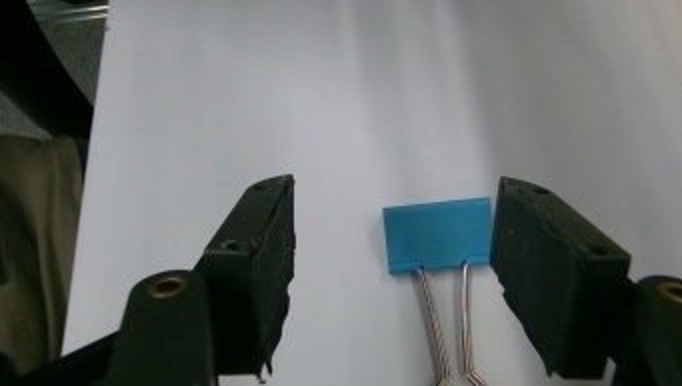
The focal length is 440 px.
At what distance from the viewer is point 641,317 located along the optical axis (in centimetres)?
6.1

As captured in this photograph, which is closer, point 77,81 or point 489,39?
point 489,39

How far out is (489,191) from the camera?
18.4 cm

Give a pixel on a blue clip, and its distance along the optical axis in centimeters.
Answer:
[437, 235], 16.6 centimeters

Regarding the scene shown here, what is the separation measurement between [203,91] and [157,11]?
6.3 centimetres

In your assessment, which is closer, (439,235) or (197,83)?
(439,235)

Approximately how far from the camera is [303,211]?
0.19m

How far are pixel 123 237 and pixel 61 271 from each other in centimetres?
11.5

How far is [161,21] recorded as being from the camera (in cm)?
23.5

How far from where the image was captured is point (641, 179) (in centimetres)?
17.8

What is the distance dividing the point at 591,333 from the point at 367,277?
4.43 inches

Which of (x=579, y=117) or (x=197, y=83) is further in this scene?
(x=197, y=83)

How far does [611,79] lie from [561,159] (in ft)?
0.16

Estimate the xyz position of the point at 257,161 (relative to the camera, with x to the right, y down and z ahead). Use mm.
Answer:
(-38, -15, 200)

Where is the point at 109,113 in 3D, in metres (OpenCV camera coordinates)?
(-0.116, -0.040, 0.217)

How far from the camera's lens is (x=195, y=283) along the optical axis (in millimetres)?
69

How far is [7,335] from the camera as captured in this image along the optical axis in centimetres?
24.0

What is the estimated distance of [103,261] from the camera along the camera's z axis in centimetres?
19.0
